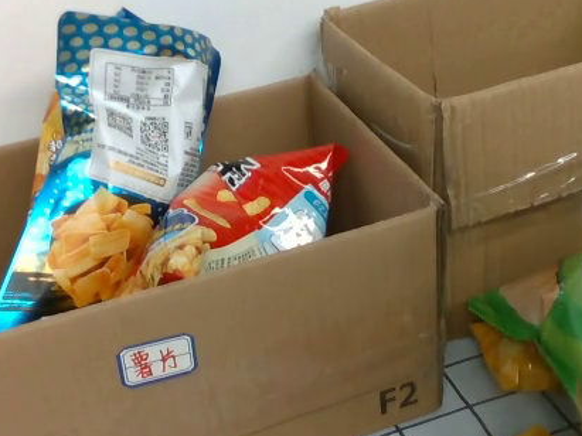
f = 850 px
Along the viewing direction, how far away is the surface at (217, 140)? The surface at (217, 140) sits about 620 millimeters away.
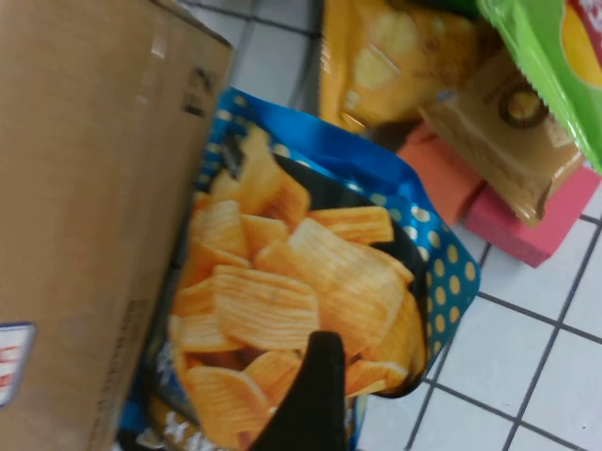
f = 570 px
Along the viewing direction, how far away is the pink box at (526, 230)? The pink box at (526, 230) sits about 231 millimeters away.
